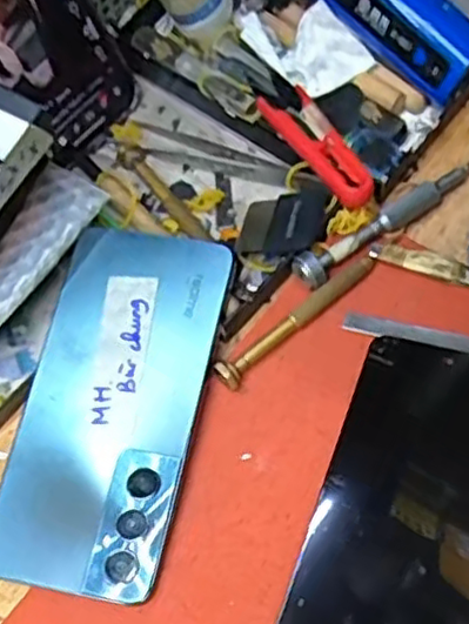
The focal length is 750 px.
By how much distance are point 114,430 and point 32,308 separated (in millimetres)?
82

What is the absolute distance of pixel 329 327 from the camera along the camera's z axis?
34.7cm

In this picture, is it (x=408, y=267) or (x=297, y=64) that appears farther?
(x=297, y=64)

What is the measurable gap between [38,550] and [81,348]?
0.09m

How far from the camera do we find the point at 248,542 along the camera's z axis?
304 millimetres

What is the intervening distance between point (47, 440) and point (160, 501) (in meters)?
0.06

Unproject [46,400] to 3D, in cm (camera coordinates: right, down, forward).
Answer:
(-8.1, 3.9, 33.3)

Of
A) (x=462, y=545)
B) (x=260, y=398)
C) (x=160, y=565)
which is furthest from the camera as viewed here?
(x=462, y=545)

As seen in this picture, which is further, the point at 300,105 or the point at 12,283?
the point at 300,105

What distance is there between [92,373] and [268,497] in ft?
0.31

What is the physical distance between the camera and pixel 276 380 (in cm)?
34.0

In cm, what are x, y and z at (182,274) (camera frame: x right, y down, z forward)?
(-2.3, -1.6, 35.1)

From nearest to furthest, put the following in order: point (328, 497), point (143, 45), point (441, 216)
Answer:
point (441, 216) → point (143, 45) → point (328, 497)

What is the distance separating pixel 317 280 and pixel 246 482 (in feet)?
0.32

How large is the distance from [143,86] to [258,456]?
22.0 cm

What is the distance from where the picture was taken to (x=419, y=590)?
1.30 meters

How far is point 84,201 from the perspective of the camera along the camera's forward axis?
352 mm

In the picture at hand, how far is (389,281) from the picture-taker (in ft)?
1.16

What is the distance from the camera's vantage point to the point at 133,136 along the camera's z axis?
42.3 cm

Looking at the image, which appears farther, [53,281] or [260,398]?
[53,281]

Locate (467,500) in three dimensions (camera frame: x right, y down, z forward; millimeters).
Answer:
(317, 254, 974)

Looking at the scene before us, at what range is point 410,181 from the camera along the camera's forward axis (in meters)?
0.39

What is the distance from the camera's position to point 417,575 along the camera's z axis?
1.30 metres
